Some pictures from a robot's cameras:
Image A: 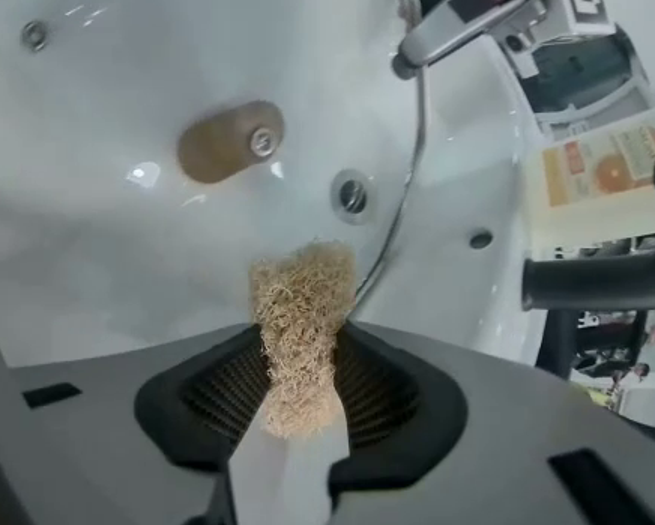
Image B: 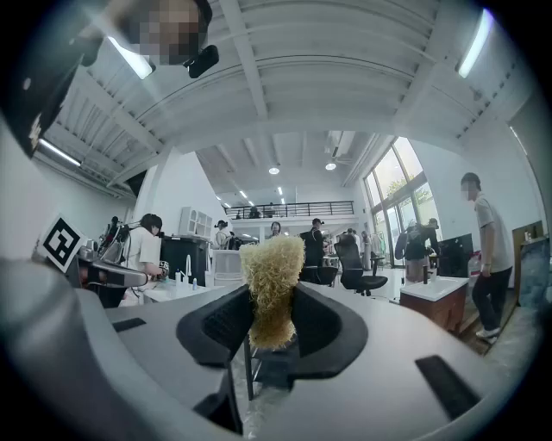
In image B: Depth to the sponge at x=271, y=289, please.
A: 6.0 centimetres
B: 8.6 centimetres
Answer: B
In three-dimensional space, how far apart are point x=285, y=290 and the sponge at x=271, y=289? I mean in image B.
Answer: 1.0 centimetres
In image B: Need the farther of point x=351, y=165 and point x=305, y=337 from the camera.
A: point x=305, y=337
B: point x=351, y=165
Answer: B
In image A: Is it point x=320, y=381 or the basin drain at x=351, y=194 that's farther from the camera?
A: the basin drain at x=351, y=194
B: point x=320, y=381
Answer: A
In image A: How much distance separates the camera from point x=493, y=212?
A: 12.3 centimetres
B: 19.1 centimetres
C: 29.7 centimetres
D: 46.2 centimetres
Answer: B
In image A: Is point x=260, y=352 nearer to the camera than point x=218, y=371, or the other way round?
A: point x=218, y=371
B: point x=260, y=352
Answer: A
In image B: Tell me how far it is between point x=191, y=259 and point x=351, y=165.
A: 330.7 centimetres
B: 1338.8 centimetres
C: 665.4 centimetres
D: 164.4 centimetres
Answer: C
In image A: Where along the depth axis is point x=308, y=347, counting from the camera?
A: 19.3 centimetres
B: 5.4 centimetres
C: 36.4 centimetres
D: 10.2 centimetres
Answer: D
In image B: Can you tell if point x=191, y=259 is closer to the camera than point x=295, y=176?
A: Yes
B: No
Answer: A
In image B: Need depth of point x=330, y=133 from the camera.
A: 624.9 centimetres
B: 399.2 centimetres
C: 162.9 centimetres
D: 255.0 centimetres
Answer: B
